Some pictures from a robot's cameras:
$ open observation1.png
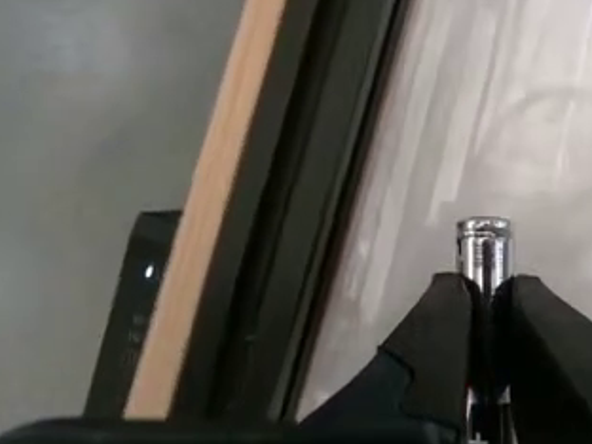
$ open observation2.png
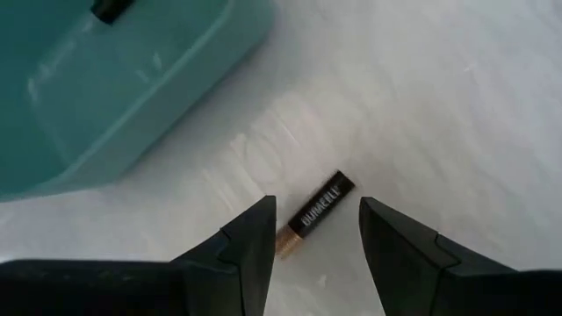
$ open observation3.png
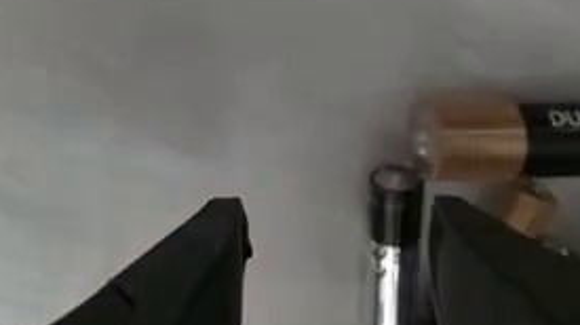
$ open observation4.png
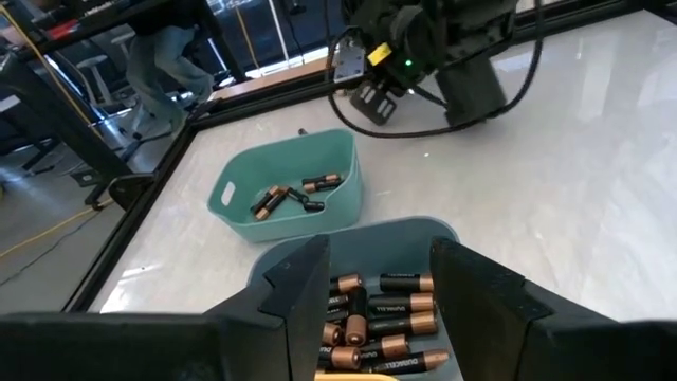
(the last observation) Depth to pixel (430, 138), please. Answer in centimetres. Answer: The distance from the camera to pixel (430, 138) is 41.2cm.
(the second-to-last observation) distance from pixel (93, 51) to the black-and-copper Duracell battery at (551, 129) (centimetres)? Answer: The black-and-copper Duracell battery at (551, 129) lies at a distance from pixel (93, 51) of about 8.5cm.
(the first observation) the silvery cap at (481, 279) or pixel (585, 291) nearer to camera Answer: Checking the silvery cap at (481, 279) against pixel (585, 291), the one with less depth is the silvery cap at (481, 279).
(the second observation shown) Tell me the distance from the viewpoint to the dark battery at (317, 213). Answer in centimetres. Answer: The dark battery at (317, 213) appears at a camera distance of 11.7cm.
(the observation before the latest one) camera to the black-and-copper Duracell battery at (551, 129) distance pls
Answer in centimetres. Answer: In camera coordinates, the black-and-copper Duracell battery at (551, 129) has a depth of 12.8cm.
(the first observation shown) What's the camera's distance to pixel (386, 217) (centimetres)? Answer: From where the picture was taken, pixel (386, 217) is about 13.1cm away.
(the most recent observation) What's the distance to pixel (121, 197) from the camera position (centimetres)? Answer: The estimated depth of pixel (121, 197) from the camera is 52.3cm.
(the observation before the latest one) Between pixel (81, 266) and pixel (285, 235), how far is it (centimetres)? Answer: From pixel (285, 235) to pixel (81, 266) it is 4.1cm.
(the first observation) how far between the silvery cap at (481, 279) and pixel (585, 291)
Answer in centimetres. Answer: The straight-line distance between the silvery cap at (481, 279) and pixel (585, 291) is 3.8cm.
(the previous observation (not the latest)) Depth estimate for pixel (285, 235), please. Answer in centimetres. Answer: The distance from the camera to pixel (285, 235) comes out to 14.2cm.
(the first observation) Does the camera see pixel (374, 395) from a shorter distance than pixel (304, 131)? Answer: yes
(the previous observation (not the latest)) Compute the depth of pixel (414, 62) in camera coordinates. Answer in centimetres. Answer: The z-distance from the camera to pixel (414, 62) is 12.9cm.
